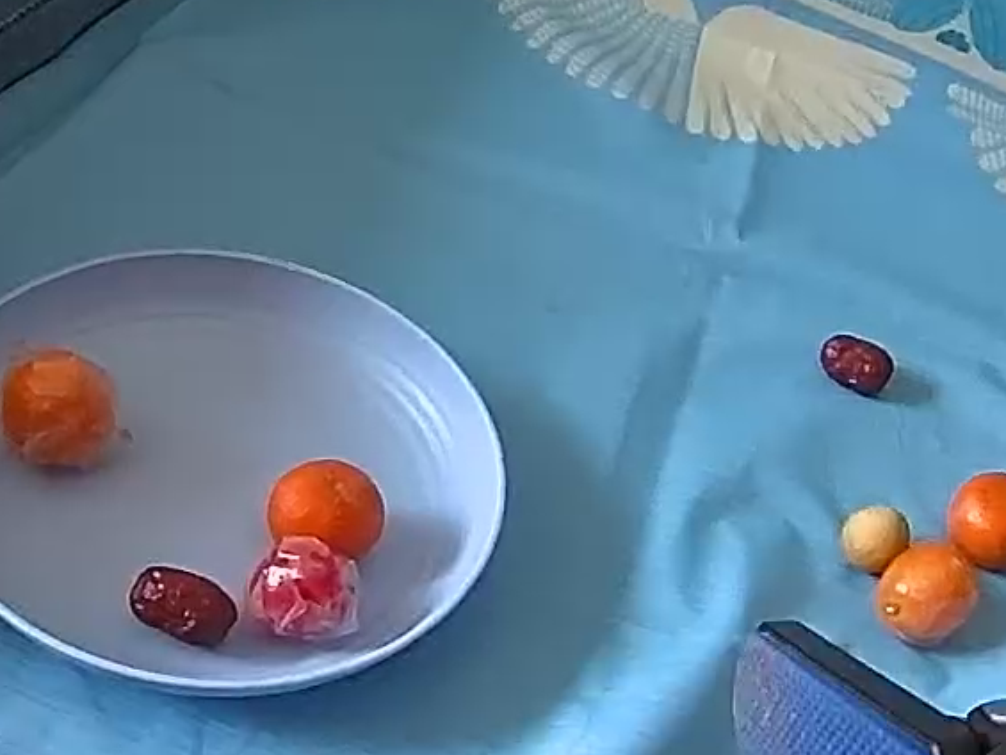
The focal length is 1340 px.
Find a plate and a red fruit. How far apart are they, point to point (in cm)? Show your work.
Plate: pixel (251, 367), depth ≈ 48.9 cm
Red fruit: pixel (173, 600), depth ≈ 39.2 cm
Gap across the image ≈ 6.9 cm
Depth gap = 48.9 - 39.2 = 9.7 cm
Total distance = sqrt(gap across the image^2 + depth gap^2) = sqrt(6.9^2 + 9.7^2) = 11.9 cm
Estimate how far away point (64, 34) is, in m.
0.664
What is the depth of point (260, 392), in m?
0.481
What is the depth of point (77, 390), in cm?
43.3
